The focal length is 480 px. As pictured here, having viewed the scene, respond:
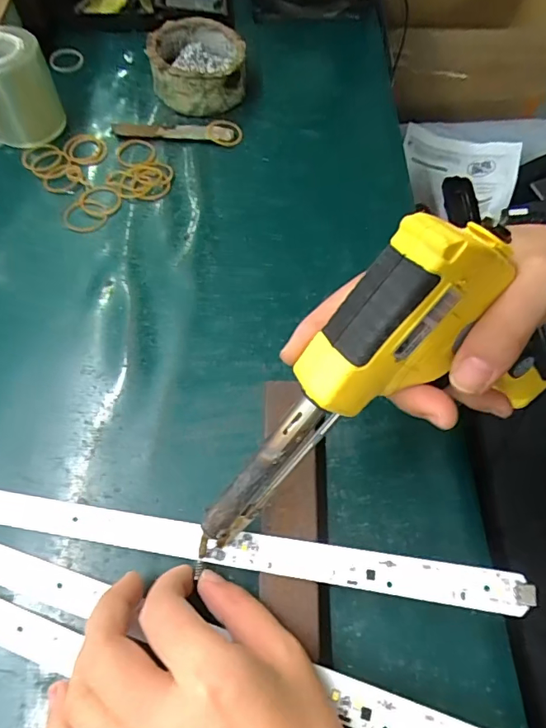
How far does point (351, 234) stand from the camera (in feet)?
1.217

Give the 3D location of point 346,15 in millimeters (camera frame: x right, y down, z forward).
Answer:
(77, -362, 501)

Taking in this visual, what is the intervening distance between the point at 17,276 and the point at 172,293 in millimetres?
116

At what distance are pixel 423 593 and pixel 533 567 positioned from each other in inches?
7.82

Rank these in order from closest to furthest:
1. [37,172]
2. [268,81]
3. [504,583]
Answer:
[504,583] → [37,172] → [268,81]

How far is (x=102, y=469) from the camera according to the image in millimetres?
281

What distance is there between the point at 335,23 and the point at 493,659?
0.571 m

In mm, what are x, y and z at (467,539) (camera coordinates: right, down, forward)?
(106, 96, 263)

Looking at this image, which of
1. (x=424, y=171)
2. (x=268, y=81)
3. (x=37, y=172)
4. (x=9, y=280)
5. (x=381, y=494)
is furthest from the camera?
(x=424, y=171)

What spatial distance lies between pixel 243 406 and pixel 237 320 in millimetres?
63

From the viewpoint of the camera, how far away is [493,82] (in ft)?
3.492

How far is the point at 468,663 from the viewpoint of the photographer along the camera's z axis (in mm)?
237

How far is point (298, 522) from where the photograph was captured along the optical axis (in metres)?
0.252

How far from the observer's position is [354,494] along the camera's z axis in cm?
27.4

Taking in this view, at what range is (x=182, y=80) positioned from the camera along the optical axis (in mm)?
406

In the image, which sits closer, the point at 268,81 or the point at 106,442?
the point at 106,442

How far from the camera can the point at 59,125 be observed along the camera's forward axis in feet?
1.374

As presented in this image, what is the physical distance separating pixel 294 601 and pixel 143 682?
0.080 metres

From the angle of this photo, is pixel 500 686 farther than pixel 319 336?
Yes

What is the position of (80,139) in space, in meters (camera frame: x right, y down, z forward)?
(-0.168, -0.196, 0.420)

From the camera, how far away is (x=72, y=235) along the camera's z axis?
0.364m

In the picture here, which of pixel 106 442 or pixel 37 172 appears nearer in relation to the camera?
pixel 106 442

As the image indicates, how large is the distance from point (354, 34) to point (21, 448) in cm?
50.6
